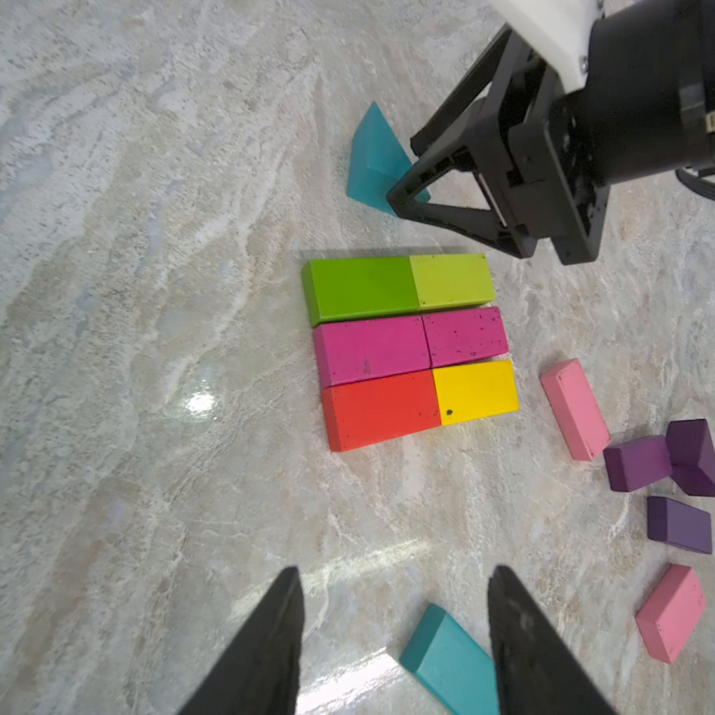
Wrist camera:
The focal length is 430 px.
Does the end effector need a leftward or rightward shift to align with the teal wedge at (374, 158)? left
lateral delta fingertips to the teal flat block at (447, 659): right: 2.4 centimeters
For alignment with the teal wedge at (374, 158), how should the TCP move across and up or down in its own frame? left: 1.3 centimeters; up: 6.6 centimeters
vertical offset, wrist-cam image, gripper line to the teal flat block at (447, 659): down: 13.2 centimeters
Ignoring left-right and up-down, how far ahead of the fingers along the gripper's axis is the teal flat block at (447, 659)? 5.6 centimeters
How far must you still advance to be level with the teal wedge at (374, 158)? 18.7 centimeters
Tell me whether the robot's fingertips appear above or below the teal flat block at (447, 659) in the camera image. above
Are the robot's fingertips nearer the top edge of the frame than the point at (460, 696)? yes
